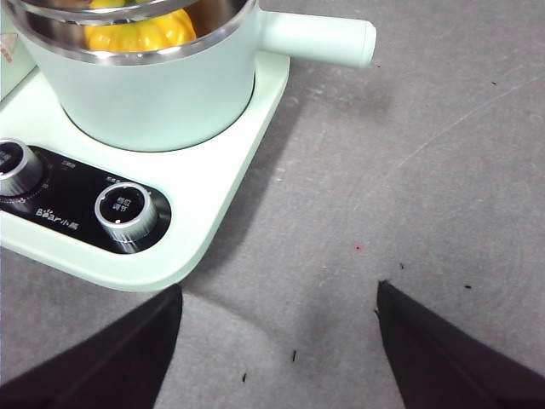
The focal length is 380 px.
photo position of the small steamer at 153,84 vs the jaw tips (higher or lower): higher
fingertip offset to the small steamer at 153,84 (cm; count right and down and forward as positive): -7.4, -5.5, 13.1
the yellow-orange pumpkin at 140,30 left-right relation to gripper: left
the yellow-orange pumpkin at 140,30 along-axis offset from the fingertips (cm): 19.0
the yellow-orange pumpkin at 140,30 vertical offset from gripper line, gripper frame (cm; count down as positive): -8.7
